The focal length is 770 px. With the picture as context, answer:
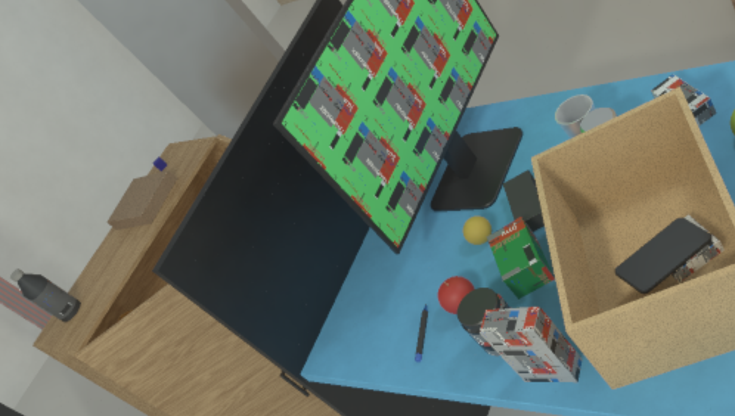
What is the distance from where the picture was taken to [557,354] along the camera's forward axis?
1152 mm

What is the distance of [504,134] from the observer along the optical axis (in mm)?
1687

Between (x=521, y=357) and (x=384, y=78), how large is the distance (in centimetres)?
58.9

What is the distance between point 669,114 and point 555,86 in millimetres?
1611

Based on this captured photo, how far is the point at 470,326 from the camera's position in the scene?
4.161 ft

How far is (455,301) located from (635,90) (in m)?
0.570

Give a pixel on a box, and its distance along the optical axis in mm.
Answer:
(520,258), 1349 mm

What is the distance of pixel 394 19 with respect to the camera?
4.909 ft

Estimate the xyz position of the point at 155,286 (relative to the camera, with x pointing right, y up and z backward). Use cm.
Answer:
(-60.8, -22.7, -221.9)

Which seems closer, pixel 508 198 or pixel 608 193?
pixel 608 193

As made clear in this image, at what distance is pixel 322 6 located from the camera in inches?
67.30

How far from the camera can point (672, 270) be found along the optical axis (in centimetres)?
116.6

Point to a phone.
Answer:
(663,255)

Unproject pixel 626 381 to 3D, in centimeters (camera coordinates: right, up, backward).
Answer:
(38.8, -25.9, -113.6)

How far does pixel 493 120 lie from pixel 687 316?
32.32 inches

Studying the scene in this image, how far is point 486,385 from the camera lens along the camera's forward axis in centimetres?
129.6

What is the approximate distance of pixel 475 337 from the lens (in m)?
1.285
